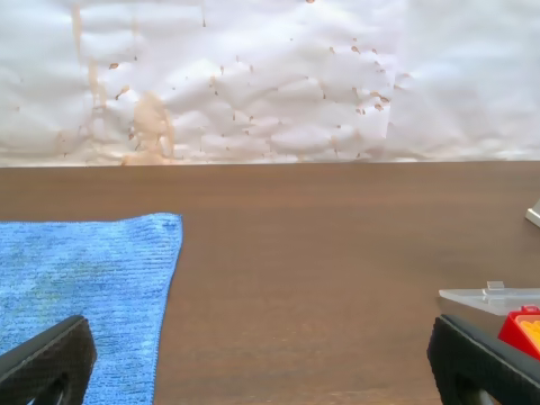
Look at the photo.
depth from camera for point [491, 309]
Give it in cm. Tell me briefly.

From where the picture was taken, point [491, 309] is about 34.5 centimetres away.

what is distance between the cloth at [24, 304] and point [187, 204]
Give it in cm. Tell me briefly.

Point [187, 204] lies at a distance from the cloth at [24, 304] of about 22.7 centimetres.

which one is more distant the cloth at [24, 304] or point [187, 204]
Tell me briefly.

Of the cloth at [24, 304] and point [187, 204], the one farther from the camera is point [187, 204].

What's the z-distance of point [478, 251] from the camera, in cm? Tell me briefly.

From the lens, point [478, 251] is about 42.8 centimetres away.

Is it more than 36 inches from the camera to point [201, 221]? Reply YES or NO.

NO

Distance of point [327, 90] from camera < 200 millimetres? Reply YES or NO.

NO

